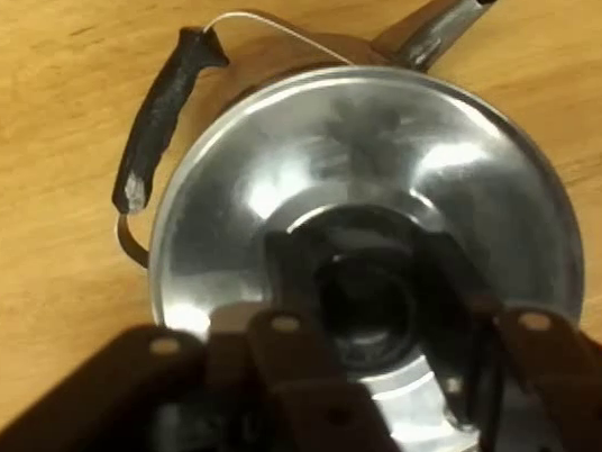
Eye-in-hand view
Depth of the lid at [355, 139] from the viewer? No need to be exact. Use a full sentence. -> From where the picture was taken, the lid at [355, 139] is about 0.18 metres away.
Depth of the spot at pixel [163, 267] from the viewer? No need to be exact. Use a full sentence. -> From where the picture was taken, the spot at pixel [163, 267] is about 0.19 metres away.
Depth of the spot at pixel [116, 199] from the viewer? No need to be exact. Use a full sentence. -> From where the picture was taken, the spot at pixel [116, 199] is about 0.31 metres away.
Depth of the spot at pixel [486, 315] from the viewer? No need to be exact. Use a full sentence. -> From where the picture was taken, the spot at pixel [486, 315] is about 0.14 metres away.
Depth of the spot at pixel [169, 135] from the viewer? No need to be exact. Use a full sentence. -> From where the picture was taken, the spot at pixel [169, 135] is about 0.30 metres away.
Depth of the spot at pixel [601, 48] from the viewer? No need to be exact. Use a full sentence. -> From where the picture was taken, the spot at pixel [601, 48] is about 0.37 metres away.
